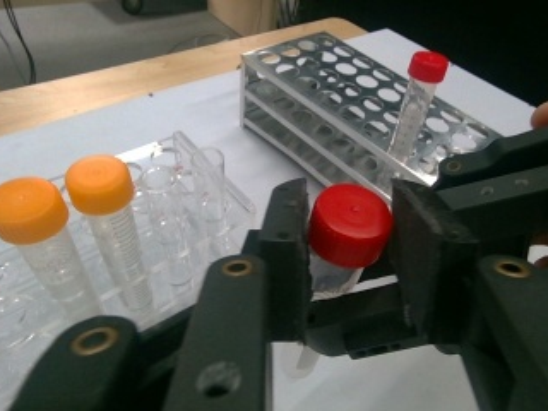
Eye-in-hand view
Prompt: If this photo were flipped top-to-bottom, would the orange cap @ (x=24, y=208) be to the right or left of the red cap @ (x=350, y=220)?
Response: Left.

Prompt: If a caption for this image read 'the red cap @ (x=350, y=220) is on the right, the orange cap @ (x=24, y=208) is on the left', would the caption contain an error?
Response: No.

